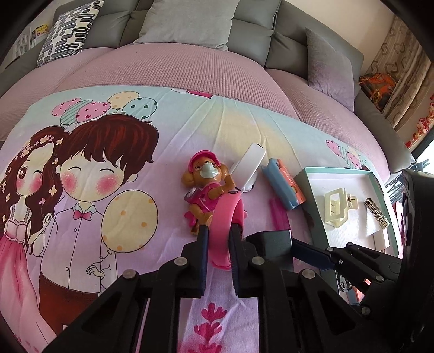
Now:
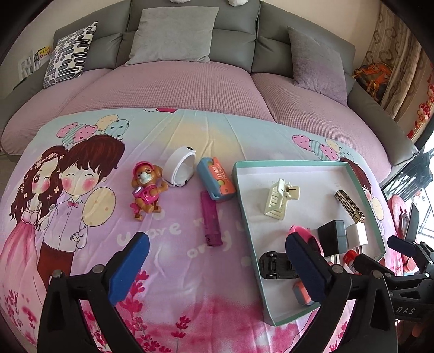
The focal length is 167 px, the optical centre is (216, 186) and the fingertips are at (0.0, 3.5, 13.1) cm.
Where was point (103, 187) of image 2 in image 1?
[134, 190]
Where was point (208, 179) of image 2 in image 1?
[284, 185]
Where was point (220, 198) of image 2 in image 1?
[296, 207]
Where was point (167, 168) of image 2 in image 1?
[242, 169]
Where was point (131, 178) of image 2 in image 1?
[179, 178]
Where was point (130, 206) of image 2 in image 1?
[184, 218]
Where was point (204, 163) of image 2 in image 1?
[275, 165]
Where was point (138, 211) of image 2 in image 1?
[195, 223]
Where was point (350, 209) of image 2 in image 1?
[379, 216]
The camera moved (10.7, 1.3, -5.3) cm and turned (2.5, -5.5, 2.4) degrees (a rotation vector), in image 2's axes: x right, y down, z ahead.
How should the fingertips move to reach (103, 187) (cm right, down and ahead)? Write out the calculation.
Match in image 1: (134, 190)
Lens distortion: too large to triangulate
Depth by eye ≈ 22.1 cm
Right of the camera ≈ -17.8 cm
Down from the camera ≈ 0.1 cm
From the fingertips = (right, down, depth) − fingertips = (-17.8, 0.1, 22.1) − (0.0, 3.5, 13.1) = (-17.8, -3.4, 9.0) cm
Between the fingers? no
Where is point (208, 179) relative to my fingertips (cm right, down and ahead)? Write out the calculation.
Match in image 1: (284, 185)
Lens distortion: small
With the camera's turn undone = (284, 185) rotated by (-2.5, 5.5, -2.4) degrees = (304, 189)
Disparity in x = 304 − 208 = 96 px
Pixels from centre = 304 − 216 = 88 px
Depth = (focal length × move right − pixels from centre × move ahead) ÷ disparity = (167 × 10.7 − 88 × (-5.3)) ÷ 96 = (1786.9 − (-466.4)) ÷ 96 = 2253.3 ÷ 96 = 23.5 cm
Right of the camera = (x − centre x) × depth ÷ focal length = (208 − 216) × 23.5 ÷ 167 = -1.1 cm
Down from the camera = (y − centre y) × depth ÷ focal length = (179 − 186) × 23.5 ÷ 167 = -1.0 cm
From the fingertips = (right, down, depth) − fingertips = (-1.1, -1.0, 23.5) − (0.0, 3.5, 13.1) = (-1.1, -4.5, 10.4) cm
Between the fingers? no
